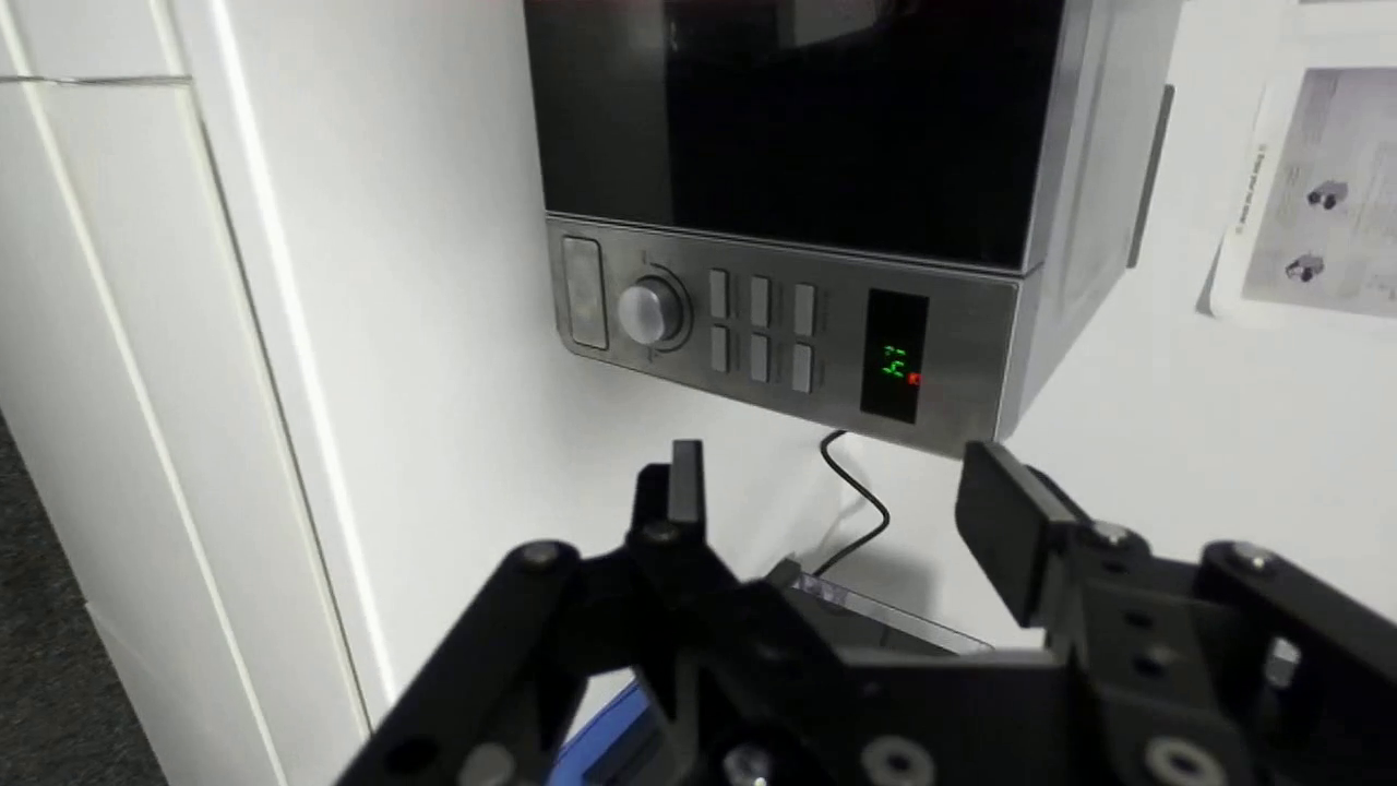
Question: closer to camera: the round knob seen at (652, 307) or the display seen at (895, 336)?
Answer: The display is closer.

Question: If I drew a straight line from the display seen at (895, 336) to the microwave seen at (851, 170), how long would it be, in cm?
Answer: About 6.2 cm apart.

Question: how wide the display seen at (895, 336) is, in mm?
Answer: Around 22 mm across.

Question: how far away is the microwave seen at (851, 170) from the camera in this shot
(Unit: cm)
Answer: About 28.8 cm.

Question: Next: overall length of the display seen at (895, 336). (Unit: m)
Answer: I'd say 0.049 m.

